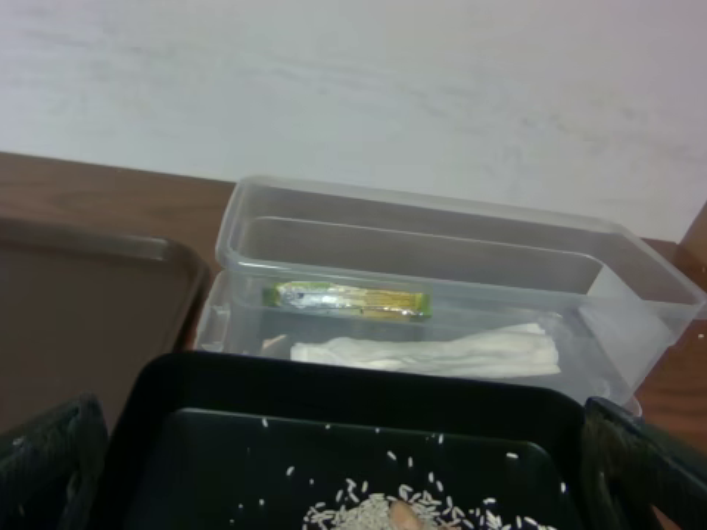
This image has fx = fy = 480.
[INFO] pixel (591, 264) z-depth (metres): 0.407
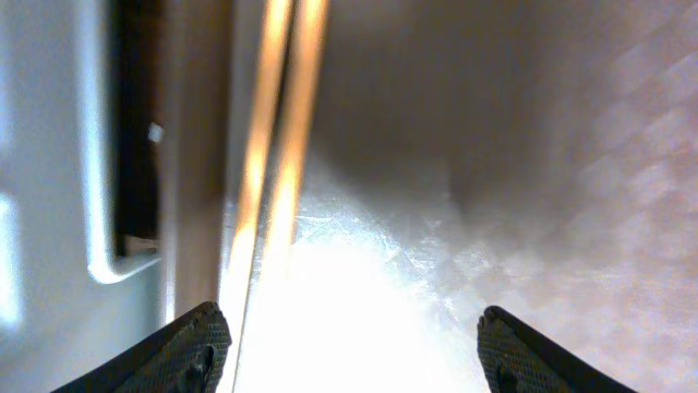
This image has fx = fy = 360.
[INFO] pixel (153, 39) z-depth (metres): 0.112
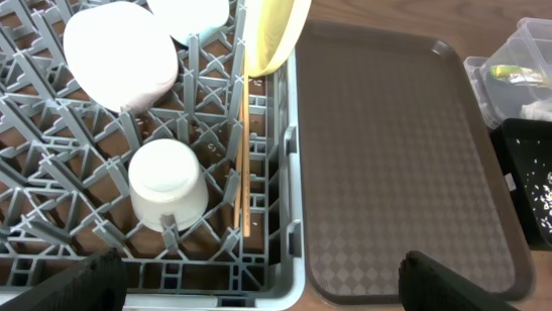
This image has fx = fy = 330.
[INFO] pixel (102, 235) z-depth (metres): 0.294
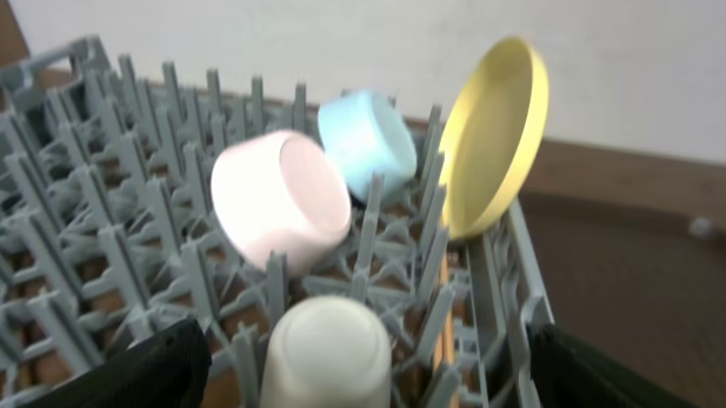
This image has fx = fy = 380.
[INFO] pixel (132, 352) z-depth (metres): 0.074
